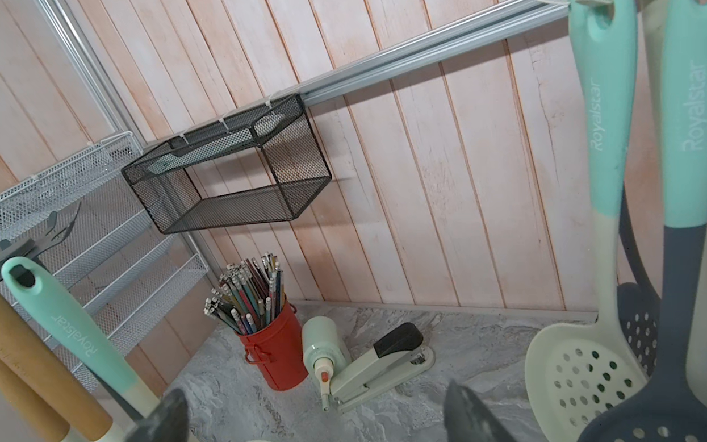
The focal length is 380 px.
<question>State how much farther from the camera the spot at x=197, y=335 is than the spot at x=281, y=85. (Unit: centimetres)</question>
<answer>24.6</answer>
<question>Of the two, the spot at x=377, y=382 and the spot at x=602, y=134, which is closest to the camera?</question>
<answer>spot at x=602, y=134</answer>
<question>The spot at x=477, y=23 or the spot at x=130, y=233, farther from camera?</question>
<answer>spot at x=130, y=233</answer>
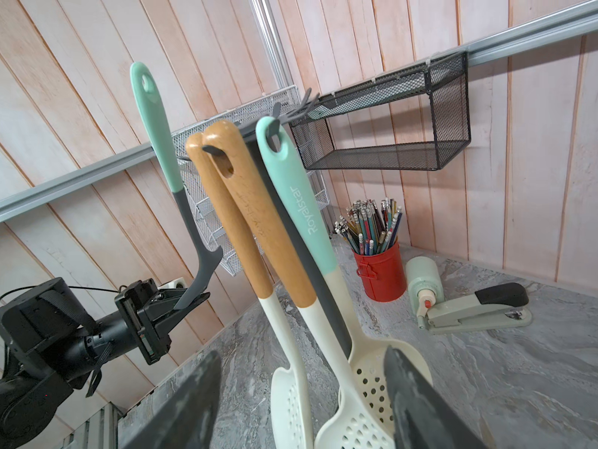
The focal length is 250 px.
<question>Of the two, the spot at x=101, y=353 and the spot at x=364, y=183, which is closest to the camera?</question>
<answer>spot at x=101, y=353</answer>
<question>The spot at x=74, y=356 or the spot at x=475, y=304, farther from camera?</question>
<answer>spot at x=475, y=304</answer>
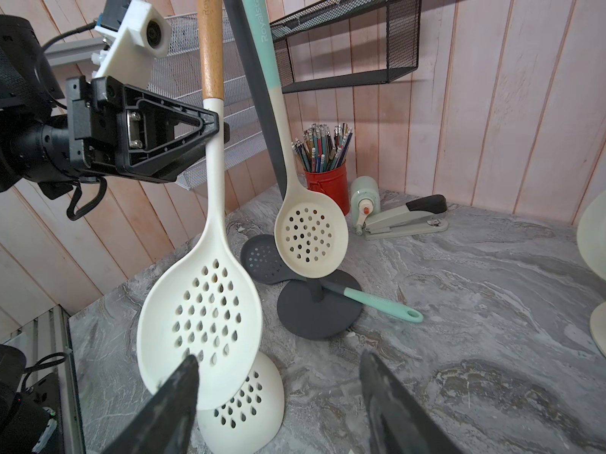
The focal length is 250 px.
<question>Of the two, the spot at x=9, y=288 and the spot at x=456, y=389, which is closest to the camera?</question>
<answer>spot at x=456, y=389</answer>
<question>The spot at x=272, y=124 or the spot at x=306, y=33, farther from camera?</question>
<answer>spot at x=306, y=33</answer>
